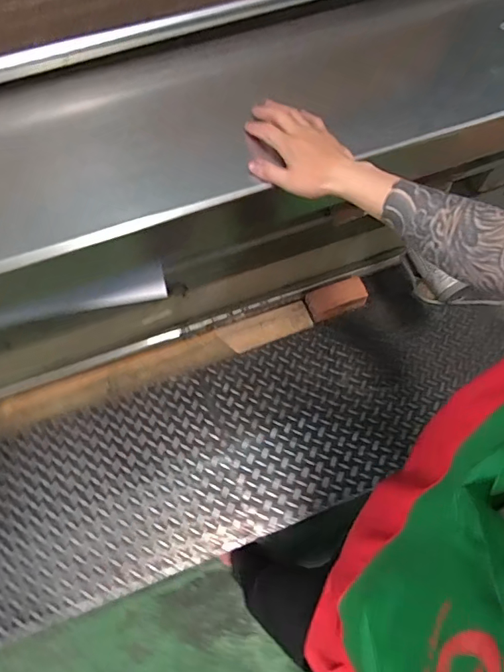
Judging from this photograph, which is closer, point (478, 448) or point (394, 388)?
point (478, 448)

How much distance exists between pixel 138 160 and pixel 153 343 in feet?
2.297

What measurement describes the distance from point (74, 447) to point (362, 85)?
109.2 centimetres

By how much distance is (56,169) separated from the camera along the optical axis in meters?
0.714

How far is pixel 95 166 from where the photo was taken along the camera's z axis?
2.310ft

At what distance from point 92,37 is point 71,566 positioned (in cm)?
112.0

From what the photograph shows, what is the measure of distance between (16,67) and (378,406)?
1.110 m

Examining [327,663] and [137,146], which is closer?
[327,663]

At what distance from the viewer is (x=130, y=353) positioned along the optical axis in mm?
1310

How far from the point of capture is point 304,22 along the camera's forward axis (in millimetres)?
808

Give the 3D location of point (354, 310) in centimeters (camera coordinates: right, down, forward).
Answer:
(30.3, -7.6, 137.3)

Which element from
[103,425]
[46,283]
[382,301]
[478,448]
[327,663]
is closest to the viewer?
[478,448]

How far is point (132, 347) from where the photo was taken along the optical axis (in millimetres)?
1309

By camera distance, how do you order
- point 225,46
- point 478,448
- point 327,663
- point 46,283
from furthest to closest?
point 225,46 → point 46,283 → point 327,663 → point 478,448

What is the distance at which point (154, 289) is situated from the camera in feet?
2.666

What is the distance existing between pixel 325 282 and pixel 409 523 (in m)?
1.082

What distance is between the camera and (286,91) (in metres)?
0.863

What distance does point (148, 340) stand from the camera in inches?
52.41

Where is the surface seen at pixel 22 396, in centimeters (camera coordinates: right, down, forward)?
(-62.4, 16.5, 125.9)

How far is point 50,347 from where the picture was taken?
4.071ft

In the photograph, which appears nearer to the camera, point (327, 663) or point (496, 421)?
point (496, 421)

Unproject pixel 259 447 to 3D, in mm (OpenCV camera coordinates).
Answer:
(21, 300, 1253)

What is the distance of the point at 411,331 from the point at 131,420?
33.46 inches
